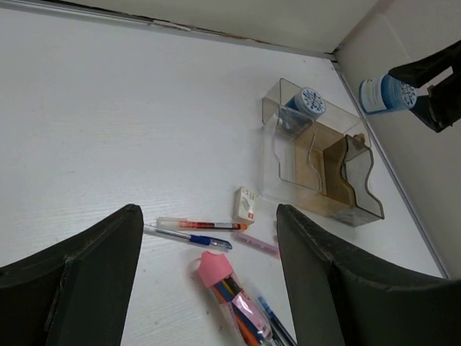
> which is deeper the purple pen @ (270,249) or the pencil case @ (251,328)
The purple pen
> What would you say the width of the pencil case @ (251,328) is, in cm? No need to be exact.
About 4 centimeters
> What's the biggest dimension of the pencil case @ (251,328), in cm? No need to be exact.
About 13 centimeters
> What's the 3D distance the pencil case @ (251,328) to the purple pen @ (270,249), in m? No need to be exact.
About 0.14 meters
